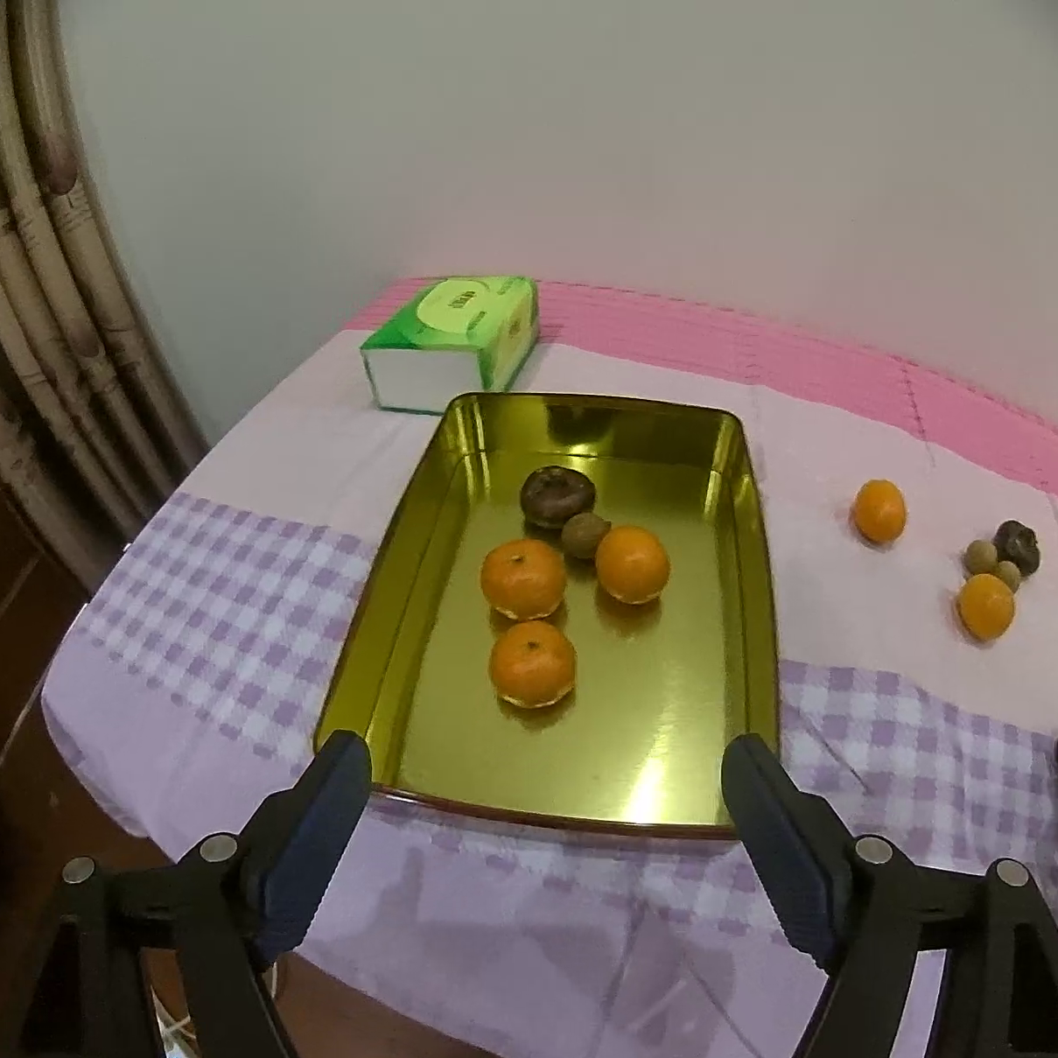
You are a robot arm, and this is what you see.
(1) how wide would u say the dark brown fruit at column 553, row 495 is
Solution: 4.1 cm
(2) Tell me the distance from the camera to the orange at column 534, row 662.
Solution: 22.9 cm
(3) Width across the orange at column 534, row 662, please.
Solution: 3.7 cm
(4) Depth-wise, which is further back, the gold tin tray at column 675, row 677 or the dark brown fruit at column 553, row 495?
Solution: the dark brown fruit
